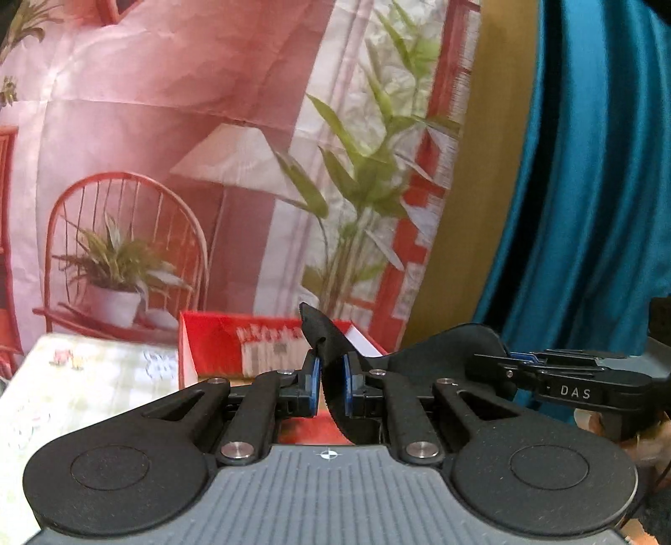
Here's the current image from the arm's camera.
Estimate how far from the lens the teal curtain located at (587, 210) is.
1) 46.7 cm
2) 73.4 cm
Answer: 1
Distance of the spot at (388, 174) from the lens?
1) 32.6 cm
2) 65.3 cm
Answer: 2
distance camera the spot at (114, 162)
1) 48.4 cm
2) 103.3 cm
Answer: 1
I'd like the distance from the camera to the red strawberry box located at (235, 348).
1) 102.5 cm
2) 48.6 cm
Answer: 2
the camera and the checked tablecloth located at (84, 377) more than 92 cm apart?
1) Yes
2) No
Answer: 2
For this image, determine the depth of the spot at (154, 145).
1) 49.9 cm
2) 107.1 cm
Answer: 1
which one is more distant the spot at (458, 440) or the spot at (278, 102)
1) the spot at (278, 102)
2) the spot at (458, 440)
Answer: 1
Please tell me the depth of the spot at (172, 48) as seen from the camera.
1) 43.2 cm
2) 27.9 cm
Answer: 1
